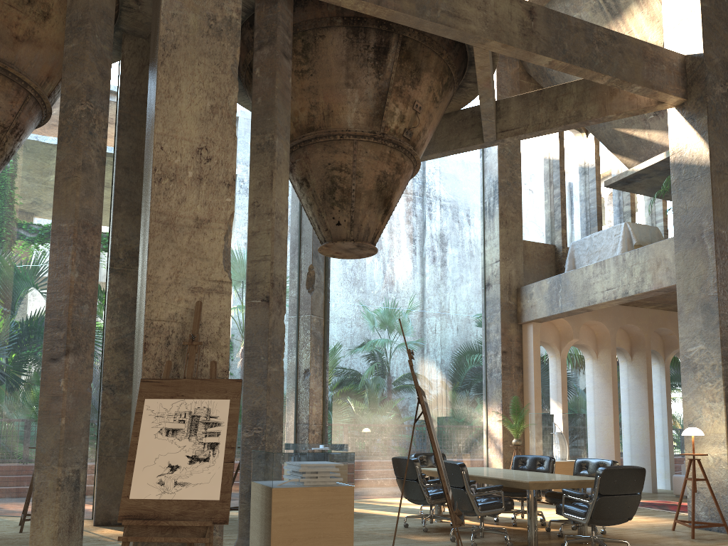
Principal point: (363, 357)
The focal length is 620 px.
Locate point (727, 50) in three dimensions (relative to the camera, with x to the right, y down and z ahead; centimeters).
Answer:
(493, -416, 847)

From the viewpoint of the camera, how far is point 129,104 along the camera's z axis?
8104 mm

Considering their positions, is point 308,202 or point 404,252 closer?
point 308,202

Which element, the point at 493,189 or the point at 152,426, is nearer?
the point at 152,426

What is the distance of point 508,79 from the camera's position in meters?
12.8

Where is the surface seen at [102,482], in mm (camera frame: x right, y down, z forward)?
(-3266, 1561, 7811)

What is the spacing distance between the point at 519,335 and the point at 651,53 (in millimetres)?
5412

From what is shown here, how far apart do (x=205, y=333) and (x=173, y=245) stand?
69cm

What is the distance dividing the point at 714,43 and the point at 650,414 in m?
7.19

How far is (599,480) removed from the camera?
19.3 ft

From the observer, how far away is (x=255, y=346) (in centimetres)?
640

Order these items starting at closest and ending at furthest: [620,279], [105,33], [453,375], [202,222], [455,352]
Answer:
[202,222] < [105,33] < [620,279] < [453,375] < [455,352]

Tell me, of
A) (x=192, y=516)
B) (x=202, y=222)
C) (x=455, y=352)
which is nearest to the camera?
(x=192, y=516)

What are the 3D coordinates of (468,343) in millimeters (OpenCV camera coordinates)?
(9469, -1306, 56415)

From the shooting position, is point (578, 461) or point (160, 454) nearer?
point (160, 454)

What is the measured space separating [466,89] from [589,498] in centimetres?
618

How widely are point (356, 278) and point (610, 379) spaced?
129 ft

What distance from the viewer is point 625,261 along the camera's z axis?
982 centimetres

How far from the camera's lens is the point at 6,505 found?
3159cm

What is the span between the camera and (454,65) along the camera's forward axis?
27.2 ft

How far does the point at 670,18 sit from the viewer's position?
8.81 meters

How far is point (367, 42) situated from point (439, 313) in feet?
154

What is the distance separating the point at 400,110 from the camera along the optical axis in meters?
7.90
